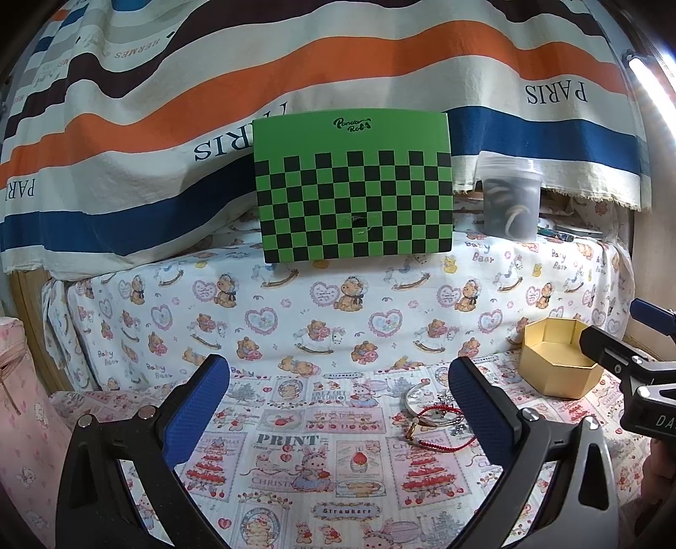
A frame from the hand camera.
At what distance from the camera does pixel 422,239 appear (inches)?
8.7 in
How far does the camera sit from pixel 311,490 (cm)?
13.9 cm
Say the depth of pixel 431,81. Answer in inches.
9.8 in
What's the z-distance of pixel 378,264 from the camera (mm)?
248 mm
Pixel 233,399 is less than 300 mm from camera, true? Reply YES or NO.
YES
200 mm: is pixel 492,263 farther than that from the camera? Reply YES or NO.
YES
